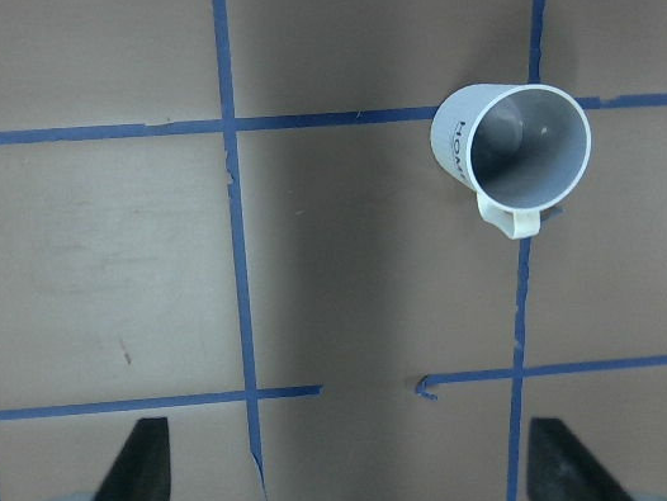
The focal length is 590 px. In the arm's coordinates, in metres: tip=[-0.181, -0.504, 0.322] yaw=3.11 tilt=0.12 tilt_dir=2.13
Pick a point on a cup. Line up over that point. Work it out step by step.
Cup: pixel (514, 142)
Spot straight below the gripper: (289, 209)
Error right in the image ~ 0.179 m
Error up in the image ~ 0.050 m
Image right, in the arm's axes = (cos(yaw), sin(yaw)) = (cos(3.11), sin(3.11)) = (-1.000, 0.032)
Image up, in the arm's axes = (-sin(yaw), cos(yaw)) = (-0.032, -1.000)
Move = error right * image right + error up * image up = 0.179 * (-1.000, 0.032) + 0.050 * (-0.032, -1.000) = (-0.181, -0.044) m
Goal = tip + move = (-0.181, -0.504) + (-0.181, -0.044) = (-0.362, -0.548) m
Length of the move = sqrt((-0.181)**2 + (-0.044)**2) = 0.186 m
Lined up before the move (within 0.02 m)? 0.186 >= 0.02, so no
